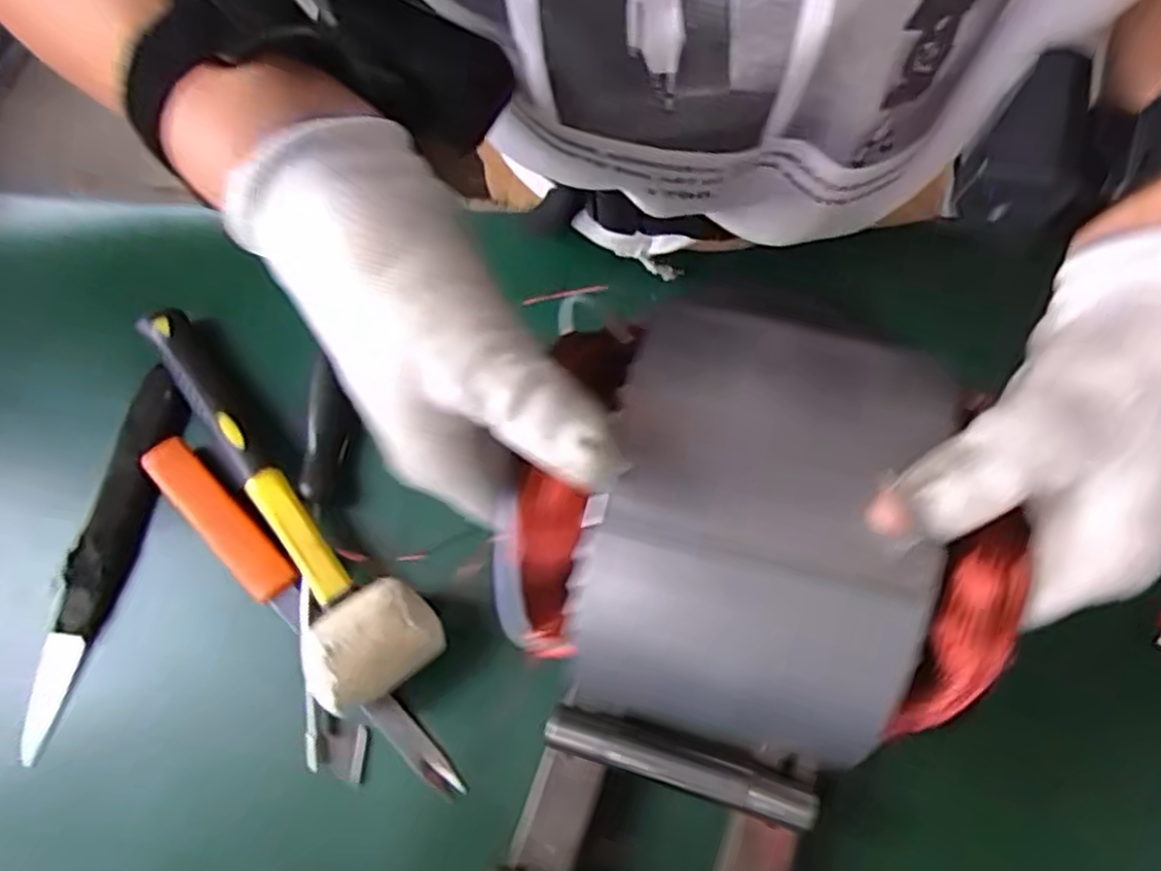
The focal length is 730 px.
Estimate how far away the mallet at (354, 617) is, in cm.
41.9
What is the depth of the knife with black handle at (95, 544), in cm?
44.5
